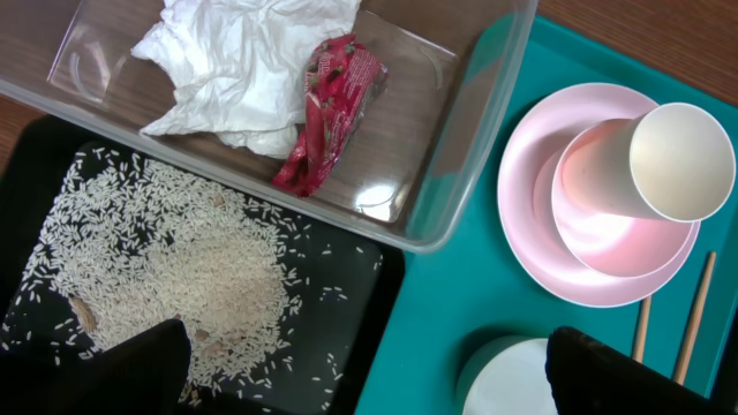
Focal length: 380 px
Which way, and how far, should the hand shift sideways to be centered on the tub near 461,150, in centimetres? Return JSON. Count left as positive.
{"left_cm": -5.8}
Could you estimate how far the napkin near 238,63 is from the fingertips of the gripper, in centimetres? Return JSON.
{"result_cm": 23.4}
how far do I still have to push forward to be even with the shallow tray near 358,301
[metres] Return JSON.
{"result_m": 0.168}
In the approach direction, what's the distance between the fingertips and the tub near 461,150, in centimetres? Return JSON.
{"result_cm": 15.8}
